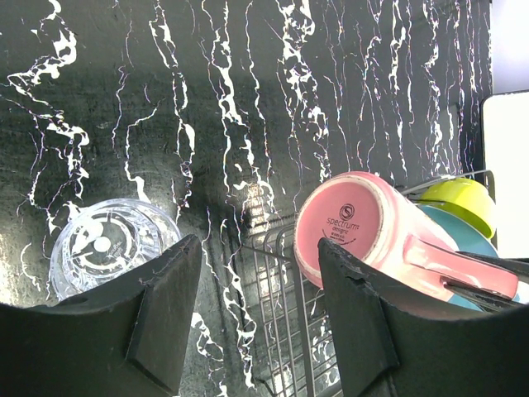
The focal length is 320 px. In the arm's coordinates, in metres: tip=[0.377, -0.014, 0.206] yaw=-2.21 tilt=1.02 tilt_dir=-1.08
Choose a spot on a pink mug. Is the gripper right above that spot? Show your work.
Pink mug: pixel (355, 210)
Where the gripper would land: (148, 222)
Error right in the picture ≈ 0.077 m
Error up in the picture ≈ 0.015 m
Picture right, in the arm's axes = (cos(yaw), sin(yaw)) = (cos(-2.21), sin(-2.21)) = (-0.597, -0.803)
Picture up, in the arm's axes = (-sin(yaw), cos(yaw)) = (0.803, -0.597)
Move = error right × picture right + error up × picture up = 0.077 × (-0.597, -0.803) + 0.015 × (0.803, -0.597) = (-0.034, -0.071) m
Goal = tip + move = (0.377, -0.014) + (-0.034, -0.071) = (0.343, -0.085) m
Length of the move = √((-0.034)² + (-0.071)²) = 0.079 m
Lined up (within 0.02 m)? 0.079 ≥ 0.02, so no
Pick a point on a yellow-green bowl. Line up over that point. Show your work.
Yellow-green bowl: pixel (464, 198)
Where the gripper would land: (148, 222)
Error right in the picture ≈ 0.383 m
Error up in the picture ≈ 0.031 m
Picture right, in the arm's axes = (cos(yaw), sin(yaw)) = (cos(-2.21), sin(-2.21)) = (-0.597, -0.803)
Picture up, in the arm's axes = (-sin(yaw), cos(yaw)) = (0.803, -0.597)
Move = error right × picture right + error up × picture up = 0.383 × (-0.597, -0.803) + 0.031 × (0.803, -0.597) = (-0.204, -0.326) m
Goal = tip + move = (0.377, -0.014) + (-0.204, -0.326) = (0.173, -0.340) m
Length of the move = √((-0.204)² + (-0.326)²) = 0.385 m
Lined up already (within 0.02 m)? 0.385 ≥ 0.02, so no
